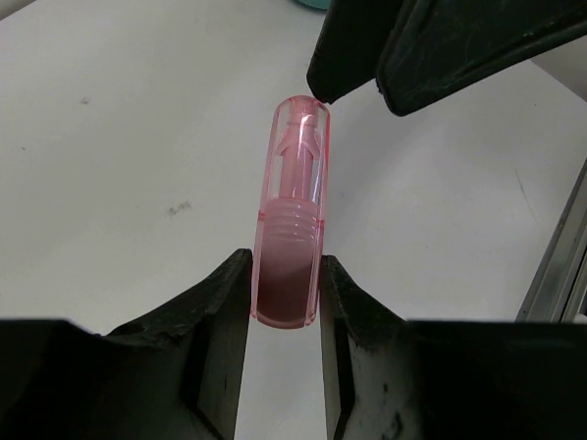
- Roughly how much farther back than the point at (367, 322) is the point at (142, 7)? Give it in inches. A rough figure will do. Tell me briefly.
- 16 in farther.
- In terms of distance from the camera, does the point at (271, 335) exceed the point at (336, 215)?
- No
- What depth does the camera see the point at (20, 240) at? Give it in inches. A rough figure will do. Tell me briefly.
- Roughly 15 in from the viewpoint.
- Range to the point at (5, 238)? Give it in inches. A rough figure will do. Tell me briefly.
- Approximately 15 in.
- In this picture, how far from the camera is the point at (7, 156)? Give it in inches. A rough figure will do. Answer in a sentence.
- The point at (7, 156) sits about 16 in away.
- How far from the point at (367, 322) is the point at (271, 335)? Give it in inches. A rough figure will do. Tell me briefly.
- ~13 in
